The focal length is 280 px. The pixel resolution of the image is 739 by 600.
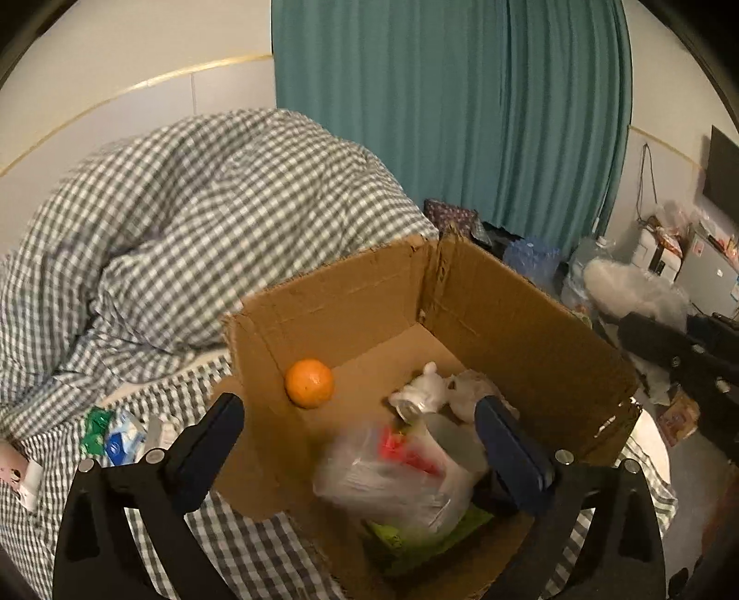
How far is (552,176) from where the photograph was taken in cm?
143.8

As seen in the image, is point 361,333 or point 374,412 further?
point 361,333

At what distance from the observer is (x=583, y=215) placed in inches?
53.43

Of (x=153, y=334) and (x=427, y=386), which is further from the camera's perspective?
(x=153, y=334)

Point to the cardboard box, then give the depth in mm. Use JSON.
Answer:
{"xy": [522, 323], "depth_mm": 250}

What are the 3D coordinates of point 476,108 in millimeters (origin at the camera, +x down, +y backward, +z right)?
(-1353, -1371, 769)

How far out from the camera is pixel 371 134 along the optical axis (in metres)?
1.248

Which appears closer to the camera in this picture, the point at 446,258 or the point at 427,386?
the point at 427,386

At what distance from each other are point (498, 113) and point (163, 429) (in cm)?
229.6

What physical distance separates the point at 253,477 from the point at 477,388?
24.7cm

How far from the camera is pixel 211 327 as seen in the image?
331 mm

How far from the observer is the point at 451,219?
171.5cm

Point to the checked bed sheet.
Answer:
[259, 563]

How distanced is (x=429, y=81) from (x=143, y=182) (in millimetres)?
1610

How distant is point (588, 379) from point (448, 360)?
7.36 inches

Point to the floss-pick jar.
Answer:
(397, 476)

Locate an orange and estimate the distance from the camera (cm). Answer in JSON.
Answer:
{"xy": [310, 383], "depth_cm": 29.6}

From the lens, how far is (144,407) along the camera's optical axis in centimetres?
30.9

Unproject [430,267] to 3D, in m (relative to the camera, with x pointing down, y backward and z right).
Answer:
(-0.058, -0.329, 0.086)

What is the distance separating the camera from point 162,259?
0.283 m

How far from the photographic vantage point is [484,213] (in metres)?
1.989
